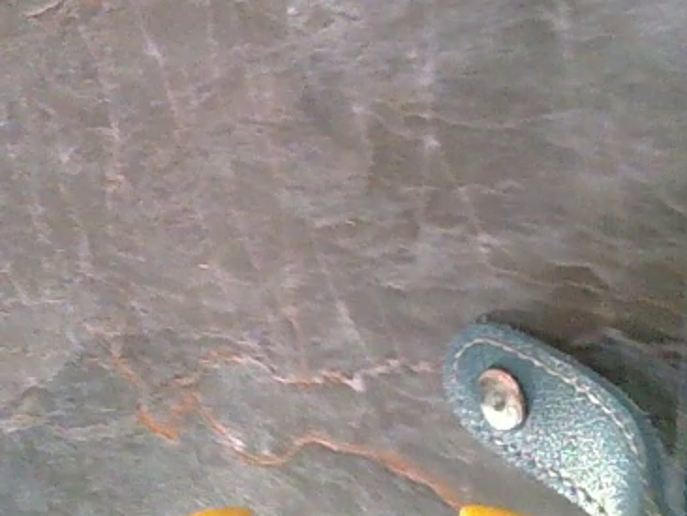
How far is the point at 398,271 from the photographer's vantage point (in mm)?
124

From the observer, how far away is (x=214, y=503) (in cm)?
17.2

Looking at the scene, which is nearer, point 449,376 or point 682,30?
point 682,30

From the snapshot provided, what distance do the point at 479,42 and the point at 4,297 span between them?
16.0 centimetres

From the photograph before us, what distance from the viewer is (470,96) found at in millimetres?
108

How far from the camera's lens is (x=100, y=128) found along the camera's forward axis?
163mm

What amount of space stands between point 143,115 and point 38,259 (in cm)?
6.3

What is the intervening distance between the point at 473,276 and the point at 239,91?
0.06 metres

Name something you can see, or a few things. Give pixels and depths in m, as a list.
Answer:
- metal stud (502, 400): 0.112 m

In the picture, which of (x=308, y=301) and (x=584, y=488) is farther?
(x=308, y=301)

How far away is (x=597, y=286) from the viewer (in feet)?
0.34

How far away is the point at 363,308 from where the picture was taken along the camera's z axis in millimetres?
131

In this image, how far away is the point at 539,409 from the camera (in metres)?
0.11

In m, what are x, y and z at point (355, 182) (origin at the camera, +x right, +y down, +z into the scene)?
(0.002, -0.013, 0.125)

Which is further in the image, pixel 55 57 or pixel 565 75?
pixel 55 57

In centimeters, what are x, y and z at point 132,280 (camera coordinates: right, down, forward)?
(-4.9, 0.5, 17.0)

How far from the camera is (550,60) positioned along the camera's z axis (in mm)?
100

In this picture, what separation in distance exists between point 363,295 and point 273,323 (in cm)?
2.4
